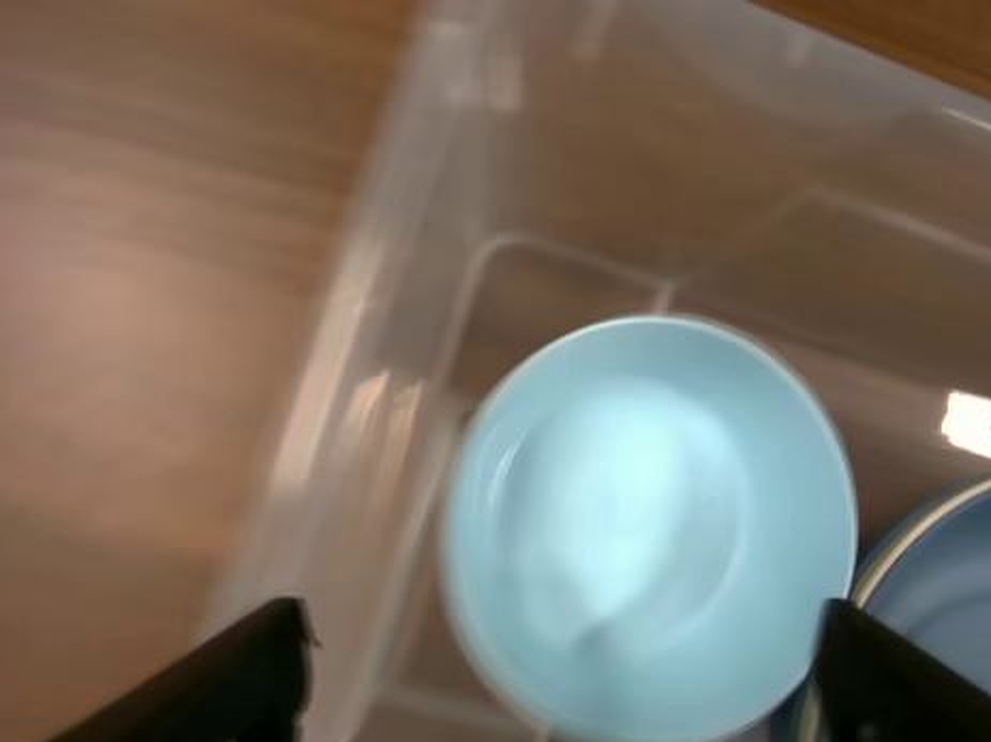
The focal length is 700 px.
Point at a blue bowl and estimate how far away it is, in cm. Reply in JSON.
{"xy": [647, 542], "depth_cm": 23.9}
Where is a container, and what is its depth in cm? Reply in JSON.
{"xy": [658, 157], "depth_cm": 19.6}
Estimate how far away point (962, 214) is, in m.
0.182
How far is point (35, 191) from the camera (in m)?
0.244
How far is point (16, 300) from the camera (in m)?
0.238
